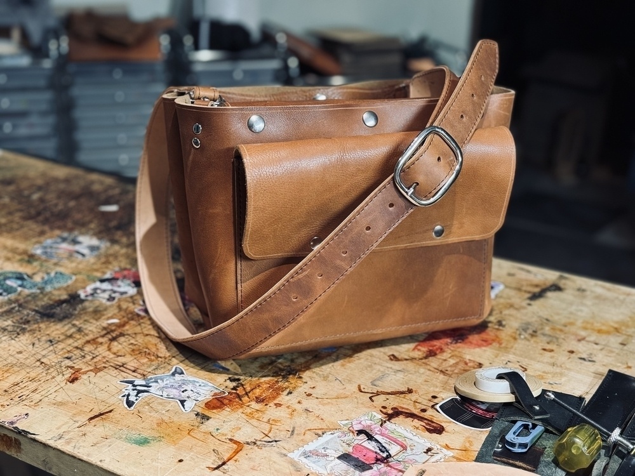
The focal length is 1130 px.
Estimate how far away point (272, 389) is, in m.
1.100
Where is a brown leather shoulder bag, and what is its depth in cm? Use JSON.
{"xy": [326, 208], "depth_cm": 111.3}
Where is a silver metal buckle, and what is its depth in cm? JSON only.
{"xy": [409, 156], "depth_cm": 108.8}
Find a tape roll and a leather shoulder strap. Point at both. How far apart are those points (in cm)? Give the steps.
Tape roll: pixel (491, 396), depth ≈ 106.7 cm
Leather shoulder strap: pixel (331, 246), depth ≈ 108.9 cm
Difference in the image plane ≈ 20.6 cm
Depth difference = 108.9 - 106.7 = 2.2 cm
Distance = √(difference in the image plane² + depth difference²) = √(20.6² + 2.2²) = 20.7 cm
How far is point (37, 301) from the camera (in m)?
1.263
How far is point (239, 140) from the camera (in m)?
1.100
